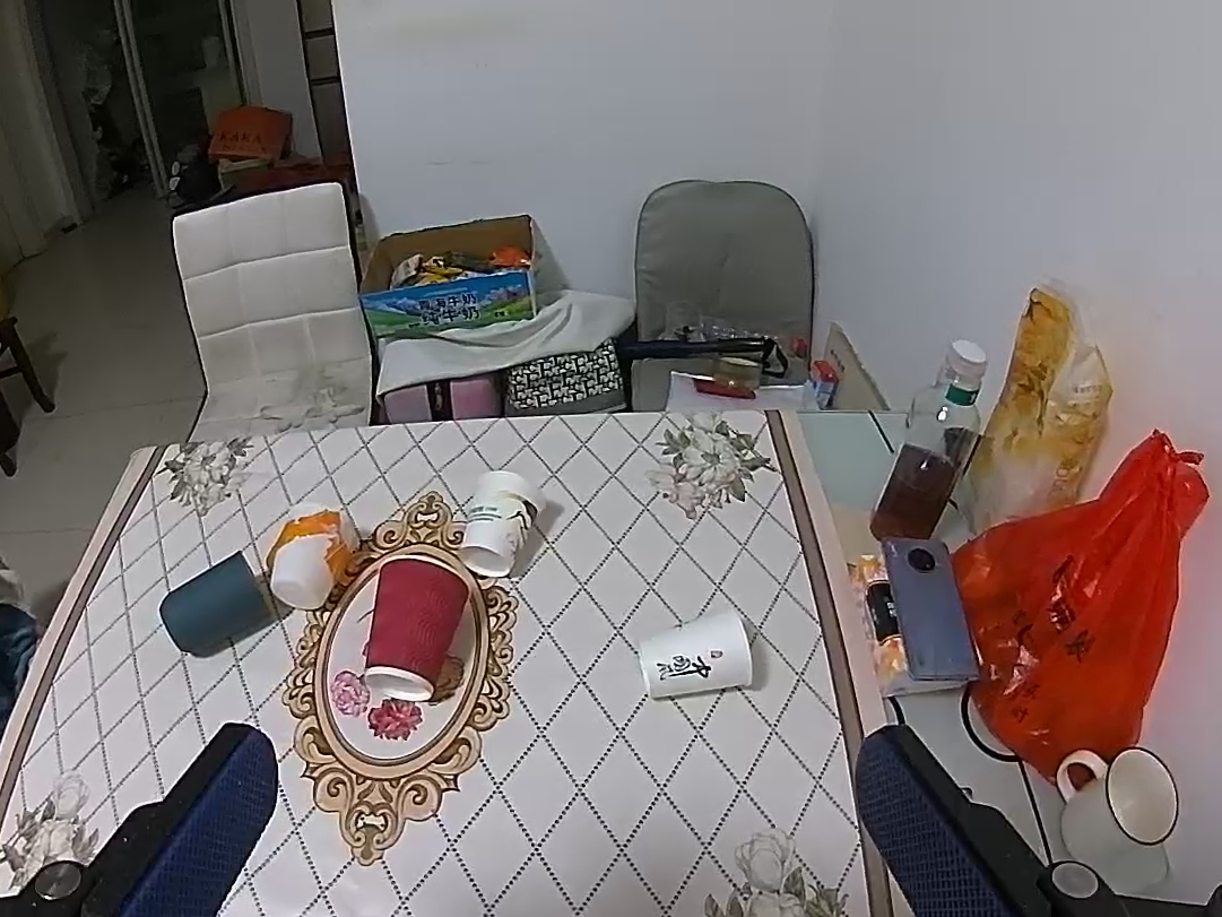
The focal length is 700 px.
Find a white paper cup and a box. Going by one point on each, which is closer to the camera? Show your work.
White paper cup: pixel (699, 657), depth ≈ 58.4 cm
Box: pixel (479, 300), depth ≈ 131.2 cm
Comparison: 58.4 < 131.2
Closer to the camera: white paper cup
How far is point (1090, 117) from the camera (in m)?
0.470
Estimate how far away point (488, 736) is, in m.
0.601
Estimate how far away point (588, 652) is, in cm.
65.8
